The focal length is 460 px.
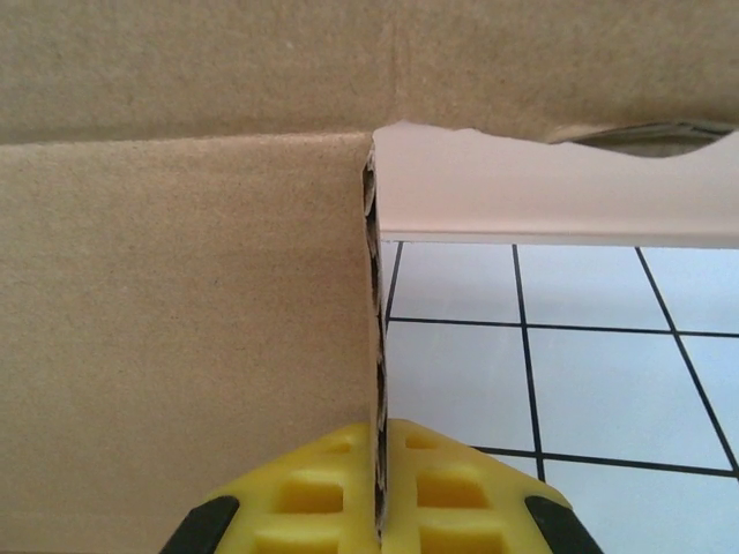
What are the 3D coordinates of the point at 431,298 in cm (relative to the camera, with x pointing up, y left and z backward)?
(-1.3, -4.9, -35.8)

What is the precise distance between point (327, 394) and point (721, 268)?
384mm

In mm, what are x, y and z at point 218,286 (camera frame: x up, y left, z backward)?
(-1, 28, -85)

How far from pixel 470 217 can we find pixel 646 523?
27.5 cm

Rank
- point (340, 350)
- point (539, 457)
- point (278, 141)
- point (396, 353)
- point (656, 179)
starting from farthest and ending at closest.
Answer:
point (656, 179), point (396, 353), point (539, 457), point (340, 350), point (278, 141)

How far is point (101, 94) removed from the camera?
0.229ft

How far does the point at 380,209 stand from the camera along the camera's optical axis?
44.0 centimetres

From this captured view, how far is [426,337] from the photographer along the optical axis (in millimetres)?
328

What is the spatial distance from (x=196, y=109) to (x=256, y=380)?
0.177ft

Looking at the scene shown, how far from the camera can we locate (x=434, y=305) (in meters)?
0.352

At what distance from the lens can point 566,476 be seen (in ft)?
0.801

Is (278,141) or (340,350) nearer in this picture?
(278,141)

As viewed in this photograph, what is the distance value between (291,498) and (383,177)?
0.375 meters

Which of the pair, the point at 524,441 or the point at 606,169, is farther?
the point at 606,169

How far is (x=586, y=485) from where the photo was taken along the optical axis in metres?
0.239

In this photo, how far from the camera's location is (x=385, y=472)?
0.229ft

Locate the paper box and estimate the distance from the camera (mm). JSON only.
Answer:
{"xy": [173, 323], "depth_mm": 91}

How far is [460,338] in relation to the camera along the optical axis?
324mm
